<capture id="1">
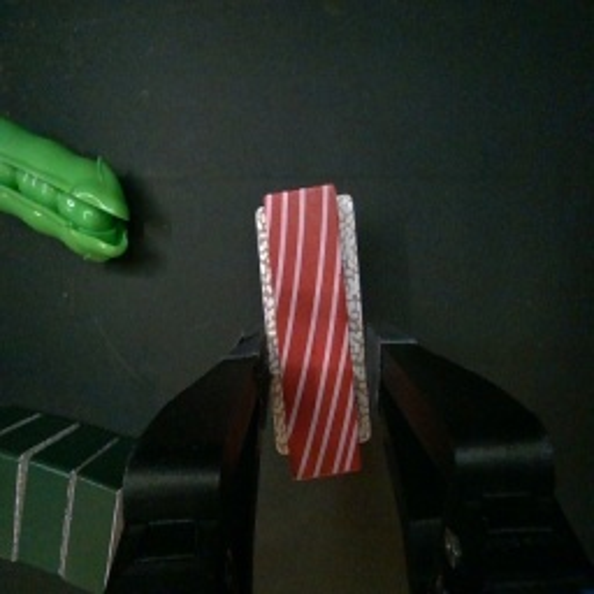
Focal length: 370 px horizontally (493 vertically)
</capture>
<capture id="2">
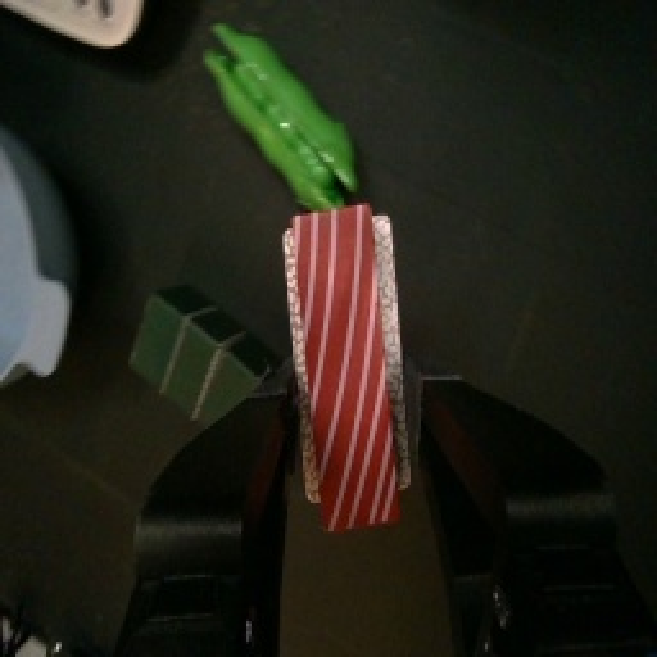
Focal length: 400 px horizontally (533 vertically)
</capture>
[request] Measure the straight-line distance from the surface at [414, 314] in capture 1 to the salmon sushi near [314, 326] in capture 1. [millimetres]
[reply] Approx. 56 millimeters
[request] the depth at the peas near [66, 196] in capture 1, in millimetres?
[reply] Approx. 154 millimeters
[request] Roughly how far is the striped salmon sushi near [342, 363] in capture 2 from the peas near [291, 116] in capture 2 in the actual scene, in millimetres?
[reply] Approx. 115 millimeters
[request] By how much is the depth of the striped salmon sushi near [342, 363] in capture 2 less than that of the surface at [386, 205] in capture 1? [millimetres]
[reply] 39 millimeters
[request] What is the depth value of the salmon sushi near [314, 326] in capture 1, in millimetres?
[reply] Approx. 120 millimeters
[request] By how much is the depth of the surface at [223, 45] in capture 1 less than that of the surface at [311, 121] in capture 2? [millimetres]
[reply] 28 millimeters
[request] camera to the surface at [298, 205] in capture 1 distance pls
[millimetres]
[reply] Approx. 118 millimeters
